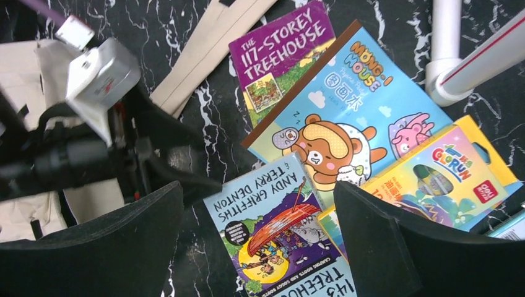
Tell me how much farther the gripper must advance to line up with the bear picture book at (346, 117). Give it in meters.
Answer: I'd say 0.139 m.
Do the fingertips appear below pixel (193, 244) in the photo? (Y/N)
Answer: N.
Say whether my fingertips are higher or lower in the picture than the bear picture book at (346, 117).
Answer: The fingertips are lower in the picture.
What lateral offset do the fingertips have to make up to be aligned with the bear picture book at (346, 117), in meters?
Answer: 0.104 m to the right, roughly.
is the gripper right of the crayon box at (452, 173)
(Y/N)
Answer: N
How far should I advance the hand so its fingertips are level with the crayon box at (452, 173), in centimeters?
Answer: Still 7.2 cm.
